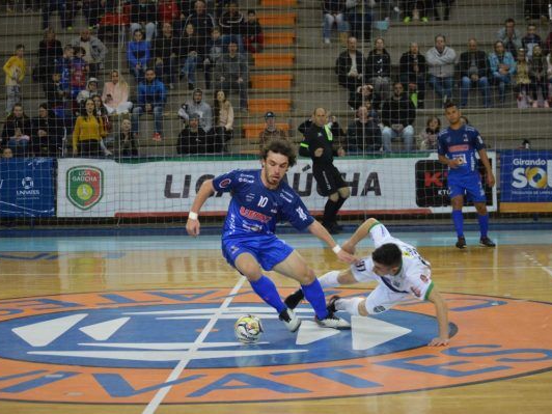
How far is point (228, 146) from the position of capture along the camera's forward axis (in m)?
20.0

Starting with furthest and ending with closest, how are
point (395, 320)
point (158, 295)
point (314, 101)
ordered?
1. point (314, 101)
2. point (158, 295)
3. point (395, 320)

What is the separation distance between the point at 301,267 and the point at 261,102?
13718 millimetres

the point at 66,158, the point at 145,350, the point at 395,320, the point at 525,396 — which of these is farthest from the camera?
the point at 66,158

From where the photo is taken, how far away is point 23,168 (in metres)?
18.3

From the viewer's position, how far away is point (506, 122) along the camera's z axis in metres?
20.8

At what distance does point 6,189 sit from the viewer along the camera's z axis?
18.2m

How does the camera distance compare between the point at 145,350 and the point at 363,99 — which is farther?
the point at 363,99

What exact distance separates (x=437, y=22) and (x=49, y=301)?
593 inches

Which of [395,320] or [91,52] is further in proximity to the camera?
[91,52]

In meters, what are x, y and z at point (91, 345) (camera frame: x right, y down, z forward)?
(-1.52, 1.14, 7.48)

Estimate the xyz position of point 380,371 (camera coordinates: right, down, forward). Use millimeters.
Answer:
(737, 1166, 6409)

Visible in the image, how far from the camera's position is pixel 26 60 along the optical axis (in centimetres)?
2243

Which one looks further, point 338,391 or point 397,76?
point 397,76

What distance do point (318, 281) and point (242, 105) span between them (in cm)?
1311

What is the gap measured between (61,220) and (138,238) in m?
2.14

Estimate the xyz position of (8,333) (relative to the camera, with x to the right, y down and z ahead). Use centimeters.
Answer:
(-236, 112, 796)

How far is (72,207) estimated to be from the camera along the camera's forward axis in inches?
720

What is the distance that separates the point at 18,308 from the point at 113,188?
899 centimetres

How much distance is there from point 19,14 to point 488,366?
19.4m

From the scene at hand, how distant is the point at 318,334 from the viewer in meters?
7.85

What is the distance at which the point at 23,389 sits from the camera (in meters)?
5.98

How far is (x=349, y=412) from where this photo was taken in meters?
5.41
